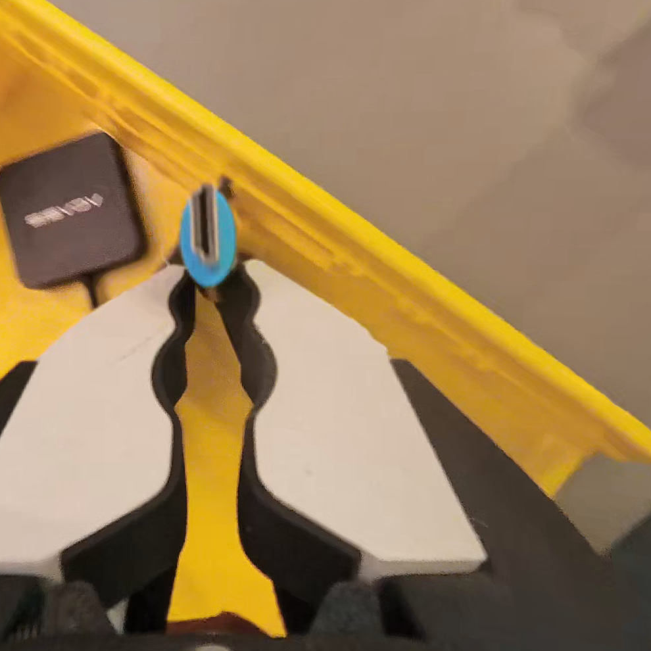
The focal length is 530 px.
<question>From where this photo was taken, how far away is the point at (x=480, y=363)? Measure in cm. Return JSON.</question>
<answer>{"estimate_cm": 17.6}</answer>
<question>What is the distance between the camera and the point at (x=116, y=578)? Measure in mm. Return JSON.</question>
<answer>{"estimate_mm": 65}</answer>
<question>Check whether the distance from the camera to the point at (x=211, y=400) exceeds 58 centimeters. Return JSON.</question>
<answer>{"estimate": false}</answer>
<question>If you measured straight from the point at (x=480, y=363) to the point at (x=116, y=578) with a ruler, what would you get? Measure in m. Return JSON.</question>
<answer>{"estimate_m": 0.133}</answer>
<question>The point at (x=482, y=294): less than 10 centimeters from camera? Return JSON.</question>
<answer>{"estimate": false}</answer>
